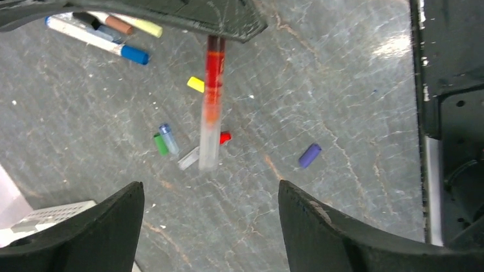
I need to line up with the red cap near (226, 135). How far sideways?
Right by 1.8 centimetres
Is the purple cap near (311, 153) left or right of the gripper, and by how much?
Right by 11.9 centimetres
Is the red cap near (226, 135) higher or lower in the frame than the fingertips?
Higher
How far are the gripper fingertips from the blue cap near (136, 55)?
24.7 centimetres
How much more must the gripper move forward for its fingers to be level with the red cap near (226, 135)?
16.2 centimetres
